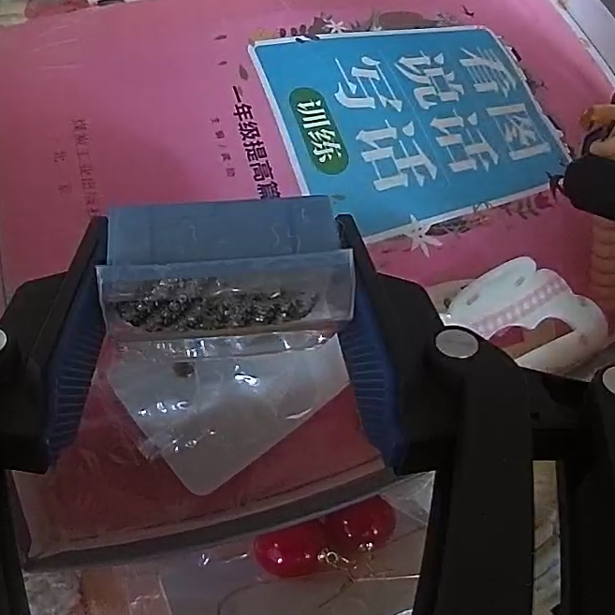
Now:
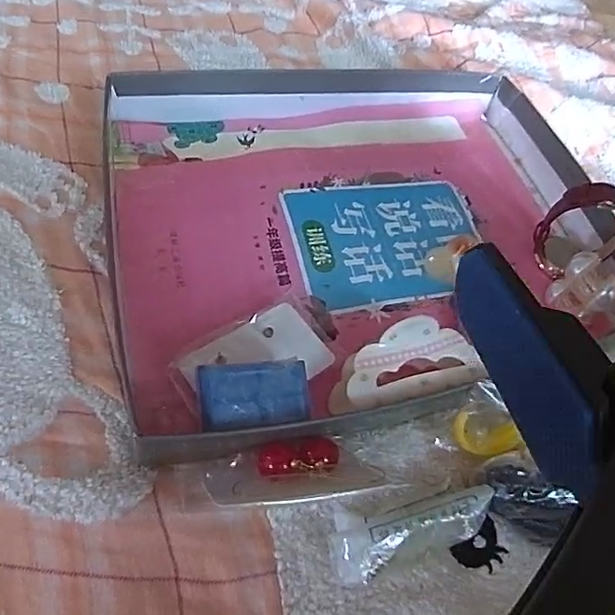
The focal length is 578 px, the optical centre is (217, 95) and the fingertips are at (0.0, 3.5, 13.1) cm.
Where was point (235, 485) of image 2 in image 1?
[222, 602]
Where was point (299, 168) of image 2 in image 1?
[274, 6]
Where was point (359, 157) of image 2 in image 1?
out of view
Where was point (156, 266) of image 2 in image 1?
[54, 183]
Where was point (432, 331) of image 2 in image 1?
[527, 278]
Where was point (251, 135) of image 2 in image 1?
out of view
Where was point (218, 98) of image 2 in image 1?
out of view
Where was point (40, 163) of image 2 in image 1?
out of view
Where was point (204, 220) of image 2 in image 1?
[131, 97]
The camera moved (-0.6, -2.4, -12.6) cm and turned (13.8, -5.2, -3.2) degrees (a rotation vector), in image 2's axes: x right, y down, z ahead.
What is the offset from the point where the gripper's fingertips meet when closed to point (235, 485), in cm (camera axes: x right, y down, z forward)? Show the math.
In image 1: (222, 602)
Lens distortion: too large to triangulate
Estimated depth ≈ 18.7 cm
Right of the camera ≈ 0.7 cm
Down from the camera ≈ 15.1 cm
From the fingertips = (right, down, depth) − fingertips = (0.7, 15.1, 18.7) − (0.0, 3.5, 13.1) = (0.7, 11.6, 5.6) cm
Between the fingers? no
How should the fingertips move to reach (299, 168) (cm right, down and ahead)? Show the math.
In image 1: (274, 6)
Lens distortion: small
With the camera's turn undone = (274, 6) rotated by (-13.8, 5.2, 3.2) degrees = (328, 151)
Shift in x = 328 − 299 = 29 px
Pixels from centre = 328 − 217 = 111 px
Depth = (focal length × move right − pixels from centre × move ahead) ÷ shift = (578 × (-0.6) − 111 × (-12.6)) ÷ 29 = (-346.8 − (-1398.6)) ÷ 29 = 1051.8 ÷ 29 = 36.3 cm
Right of the camera = (x − centre x) × depth ÷ focal length = (299 − 217) × 36.3 ÷ 578 = 5.1 cm
Down from the camera = (y − centre y) × depth ÷ focal length = (168 − 95) × 36.3 ÷ 578 = 4.6 cm
From the fingertips = (right, down, depth) − fingertips = (5.1, 4.6, 36.3) − (0.0, 3.5, 13.1) = (5.1, 1.1, 23.2) cm
Between the fingers? no
